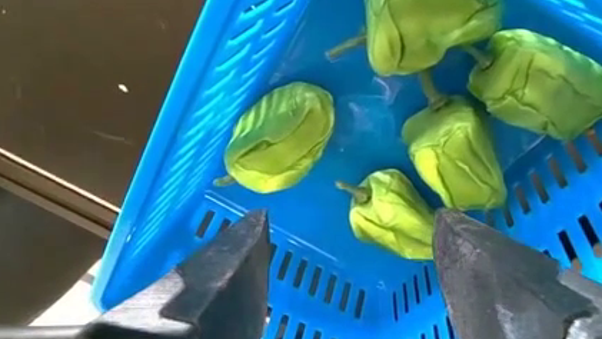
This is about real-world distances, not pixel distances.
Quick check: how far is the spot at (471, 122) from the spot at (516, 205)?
39 millimetres
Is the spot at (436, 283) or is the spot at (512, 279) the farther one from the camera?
the spot at (436, 283)
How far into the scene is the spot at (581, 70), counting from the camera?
114 millimetres
